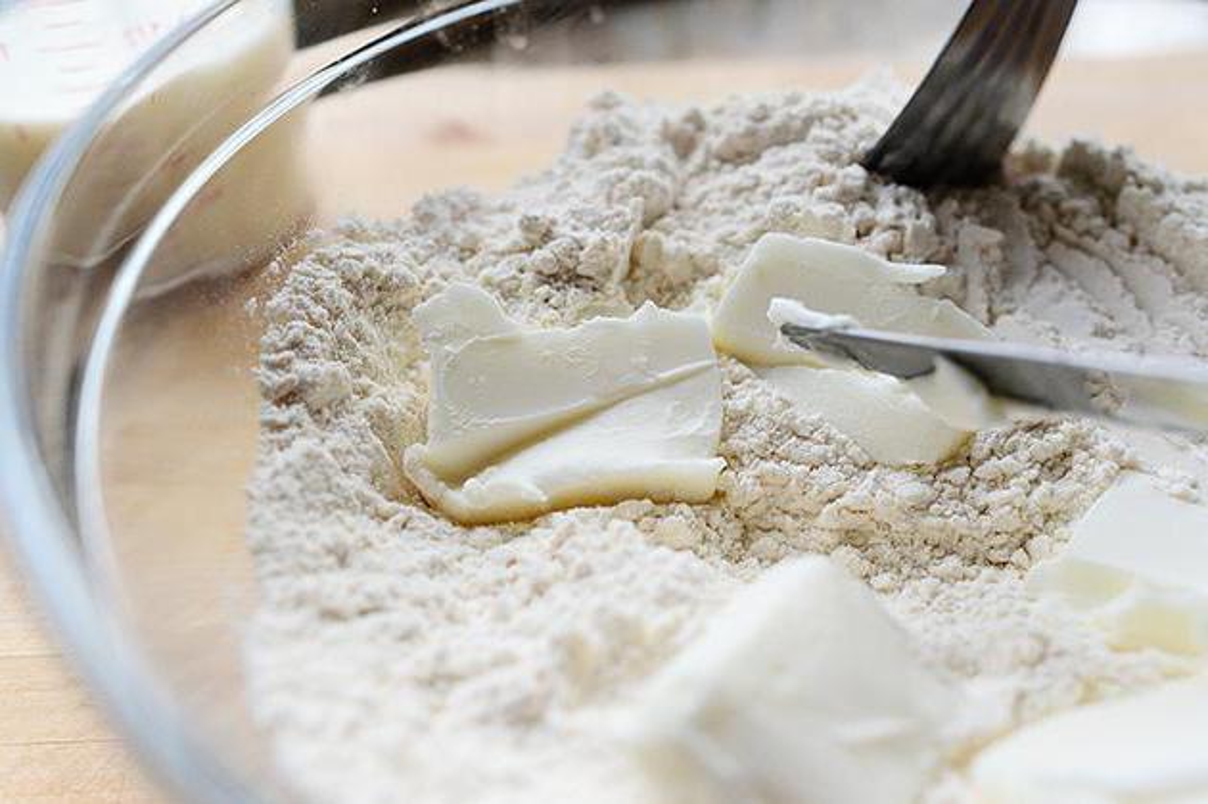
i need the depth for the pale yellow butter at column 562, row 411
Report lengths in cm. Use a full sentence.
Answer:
Seen from the camera, the pale yellow butter at column 562, row 411 lies at a depth of 26.5 cm.
